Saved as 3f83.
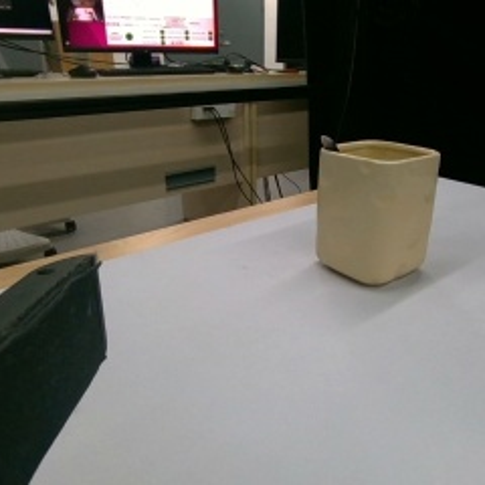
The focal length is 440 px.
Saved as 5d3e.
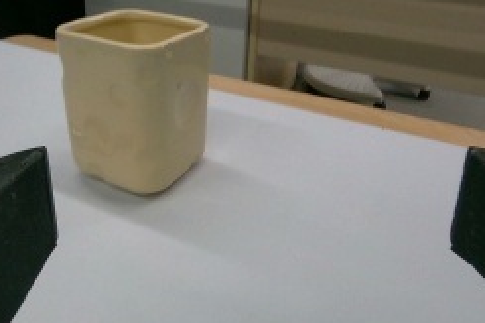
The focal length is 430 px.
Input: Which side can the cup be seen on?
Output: left
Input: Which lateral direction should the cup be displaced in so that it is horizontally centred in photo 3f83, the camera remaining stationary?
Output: left
